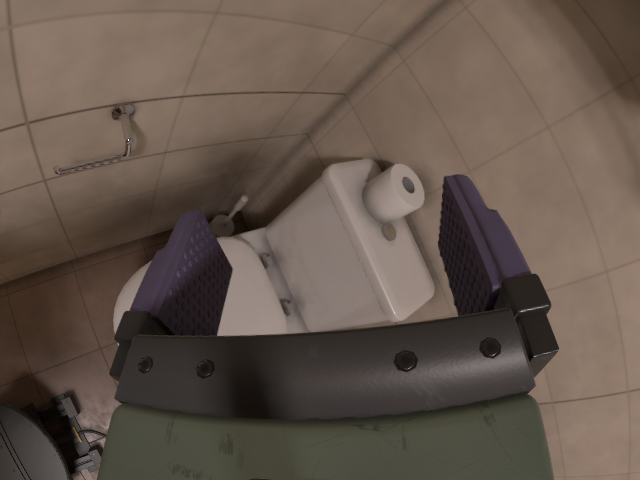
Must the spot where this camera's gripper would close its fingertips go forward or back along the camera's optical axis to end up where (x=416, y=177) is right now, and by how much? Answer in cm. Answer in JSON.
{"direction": "forward", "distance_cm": 56.2}

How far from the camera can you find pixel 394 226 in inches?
29.23

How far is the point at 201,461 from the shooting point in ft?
0.161

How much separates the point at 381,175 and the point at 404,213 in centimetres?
9.5

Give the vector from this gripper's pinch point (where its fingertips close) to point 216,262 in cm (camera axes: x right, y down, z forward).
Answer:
(-4.6, 1.5, 0.1)

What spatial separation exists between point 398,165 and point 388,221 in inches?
4.98

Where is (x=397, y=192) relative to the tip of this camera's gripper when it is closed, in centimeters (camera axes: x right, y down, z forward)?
(15.4, -9.1, 50.2)

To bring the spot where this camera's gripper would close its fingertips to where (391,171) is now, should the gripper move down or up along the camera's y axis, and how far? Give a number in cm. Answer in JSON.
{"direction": "up", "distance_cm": 13.6}

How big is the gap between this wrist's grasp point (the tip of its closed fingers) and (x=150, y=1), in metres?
0.420

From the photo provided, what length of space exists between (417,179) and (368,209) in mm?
132

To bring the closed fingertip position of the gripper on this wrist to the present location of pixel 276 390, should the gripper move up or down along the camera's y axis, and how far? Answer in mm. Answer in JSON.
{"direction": "down", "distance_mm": 35}

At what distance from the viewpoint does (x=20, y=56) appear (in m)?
0.244

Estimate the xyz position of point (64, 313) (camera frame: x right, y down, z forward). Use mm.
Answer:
(-918, 264, 887)

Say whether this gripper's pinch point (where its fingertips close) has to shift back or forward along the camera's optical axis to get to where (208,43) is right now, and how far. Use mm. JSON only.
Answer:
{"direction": "forward", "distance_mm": 307}

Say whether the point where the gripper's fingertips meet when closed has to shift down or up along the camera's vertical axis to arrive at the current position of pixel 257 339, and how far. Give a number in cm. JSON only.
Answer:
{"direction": "down", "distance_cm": 2.7}

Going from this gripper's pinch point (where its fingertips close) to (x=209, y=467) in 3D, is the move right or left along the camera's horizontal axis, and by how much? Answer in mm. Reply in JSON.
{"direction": "left", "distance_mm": 23}

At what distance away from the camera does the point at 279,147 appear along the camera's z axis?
980 millimetres

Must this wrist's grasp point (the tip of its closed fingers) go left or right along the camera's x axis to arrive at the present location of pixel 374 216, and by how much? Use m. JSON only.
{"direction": "right", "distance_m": 0.117}

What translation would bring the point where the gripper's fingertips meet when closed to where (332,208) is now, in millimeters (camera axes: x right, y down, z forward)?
(26, -65, 584)

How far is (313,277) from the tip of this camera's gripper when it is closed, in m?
0.723
